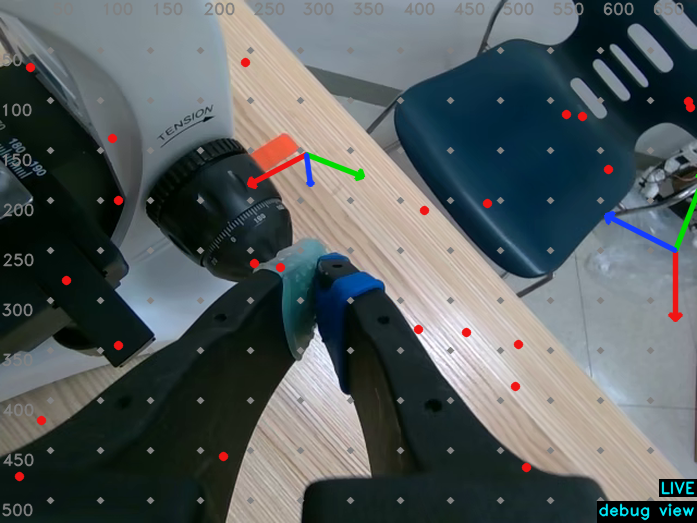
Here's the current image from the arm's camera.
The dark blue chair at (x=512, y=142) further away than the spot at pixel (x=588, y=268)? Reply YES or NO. NO
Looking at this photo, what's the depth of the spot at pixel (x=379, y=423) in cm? 7.8 centimetres
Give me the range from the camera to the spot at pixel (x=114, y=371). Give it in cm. 27.7 centimetres
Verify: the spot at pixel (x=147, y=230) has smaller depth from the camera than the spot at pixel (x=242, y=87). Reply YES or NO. YES
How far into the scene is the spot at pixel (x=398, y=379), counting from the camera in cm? 7.2 centimetres
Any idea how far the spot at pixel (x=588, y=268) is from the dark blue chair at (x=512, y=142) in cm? 74.1 centimetres
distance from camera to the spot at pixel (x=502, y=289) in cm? 38.6 centimetres
